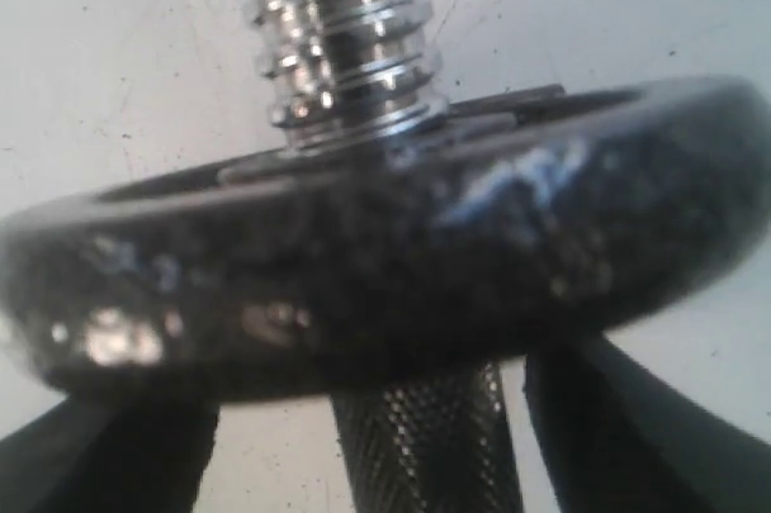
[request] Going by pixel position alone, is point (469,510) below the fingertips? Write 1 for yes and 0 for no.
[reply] 1
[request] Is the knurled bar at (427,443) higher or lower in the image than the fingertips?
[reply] lower
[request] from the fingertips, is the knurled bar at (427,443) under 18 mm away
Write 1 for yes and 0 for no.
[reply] 0
